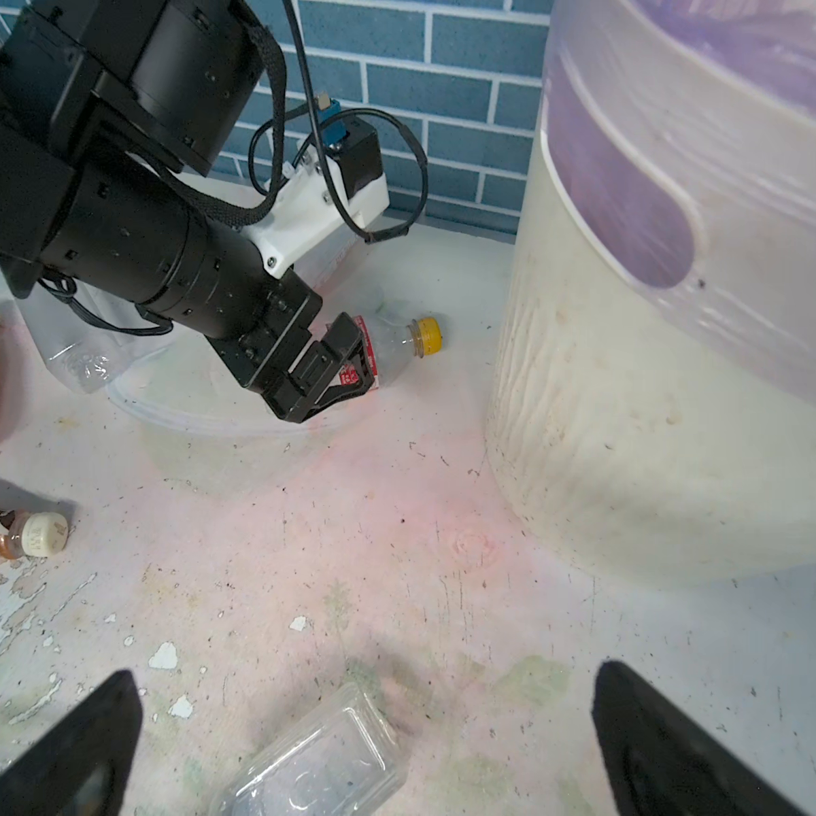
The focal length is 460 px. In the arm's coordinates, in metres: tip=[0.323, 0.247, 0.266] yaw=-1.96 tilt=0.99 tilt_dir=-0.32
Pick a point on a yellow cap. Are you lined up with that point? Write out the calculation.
Yellow cap: pixel (429, 327)
Going straight down, the gripper lands at: (395, 700)
Error right in the image ≈ 0.041 m
Error up in the image ≈ 0.267 m
Image right, in the arm's axes = (cos(yaw), sin(yaw)) = (cos(-1.96), sin(-1.96)) = (-0.379, -0.925)
Image up, in the arm's axes = (-sin(yaw), cos(yaw)) = (0.925, -0.379)
Move = error right × image right + error up × image up = 0.041 × (-0.379, -0.925) + 0.267 × (0.925, -0.379) = (0.231, -0.139) m
New position = tip + move = (0.323, 0.247) + (0.231, -0.139) = (0.554, 0.108) m
Distance to move = √(0.231² + (-0.139)²) = 0.270 m
Lined up (within 0.02 m)? 0.270 ≥ 0.02, so no
